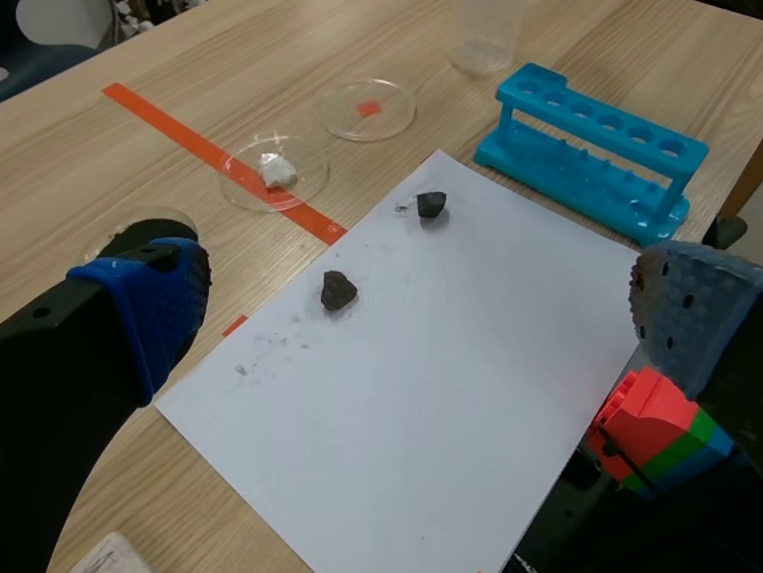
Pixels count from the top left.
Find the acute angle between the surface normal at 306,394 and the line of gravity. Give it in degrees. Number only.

1

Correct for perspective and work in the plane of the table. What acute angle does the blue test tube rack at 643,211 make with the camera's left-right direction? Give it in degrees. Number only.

40

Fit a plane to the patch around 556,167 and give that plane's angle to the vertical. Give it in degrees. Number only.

87

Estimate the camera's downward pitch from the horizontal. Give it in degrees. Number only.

55

